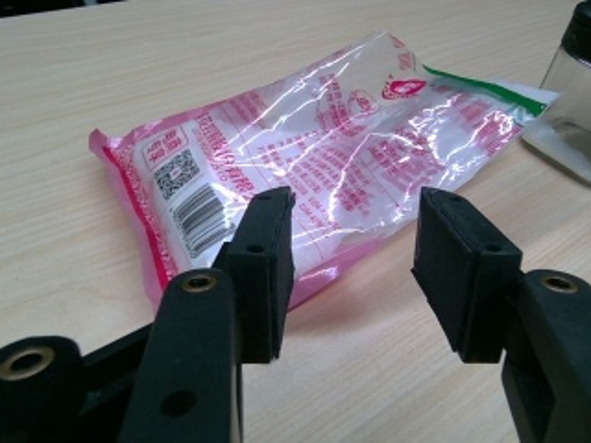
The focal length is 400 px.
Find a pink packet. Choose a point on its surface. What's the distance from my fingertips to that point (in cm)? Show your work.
Where the fingertips would meet: pixel (364, 228), depth ≈ 11.2 cm
Pink packet: pixel (307, 167), depth ≈ 19.3 cm
Ahead = object depth - fingertip depth = 19.3 - 11.2 = 8.1 cm
Right of the fingertips ≈ -2.0 cm
Down from the fingertips ≈ -2.8 cm
Distance = √(ahead² + right² + down²) = √(8.1² + (-2.0)² + (-2.8)²) = 8.8 cm
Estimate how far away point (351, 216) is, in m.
0.176
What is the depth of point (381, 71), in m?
0.232
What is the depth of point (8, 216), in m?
0.208
